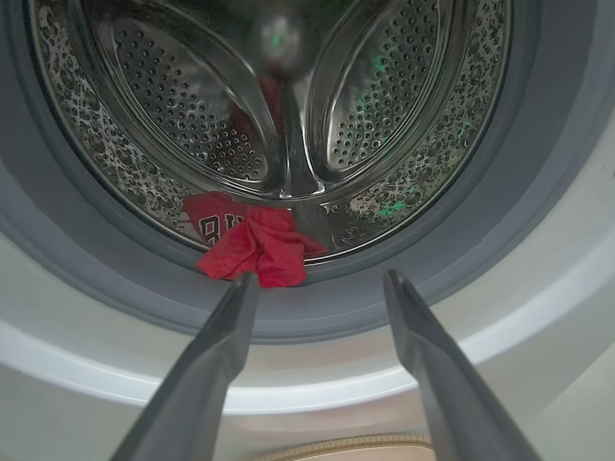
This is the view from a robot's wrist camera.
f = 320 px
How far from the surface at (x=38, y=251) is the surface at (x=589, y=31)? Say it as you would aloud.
thirty-one centimetres
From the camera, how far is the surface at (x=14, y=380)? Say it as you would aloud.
twenty-five centimetres
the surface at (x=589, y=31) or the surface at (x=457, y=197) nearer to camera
the surface at (x=589, y=31)
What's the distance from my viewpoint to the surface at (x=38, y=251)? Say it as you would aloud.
nineteen centimetres
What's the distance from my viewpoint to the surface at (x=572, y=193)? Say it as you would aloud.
eighteen centimetres
